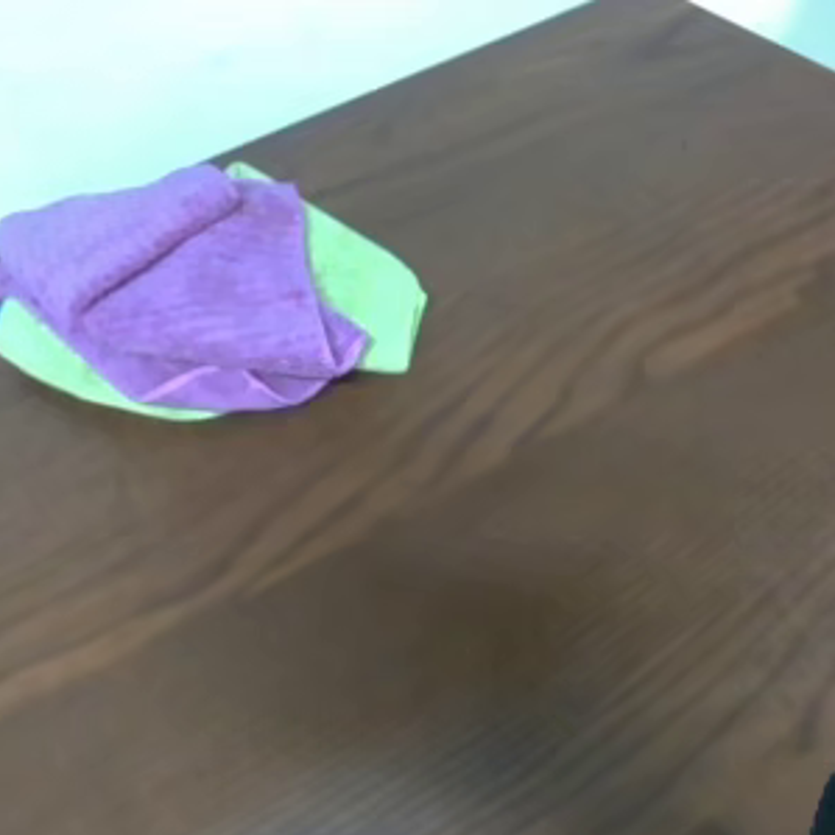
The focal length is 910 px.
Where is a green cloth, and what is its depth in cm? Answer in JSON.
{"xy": [367, 283], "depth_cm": 48.5}
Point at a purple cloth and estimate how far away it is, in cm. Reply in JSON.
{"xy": [157, 269], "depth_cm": 45.3}
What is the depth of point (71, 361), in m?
0.486
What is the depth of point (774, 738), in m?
0.337
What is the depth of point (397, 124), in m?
0.632
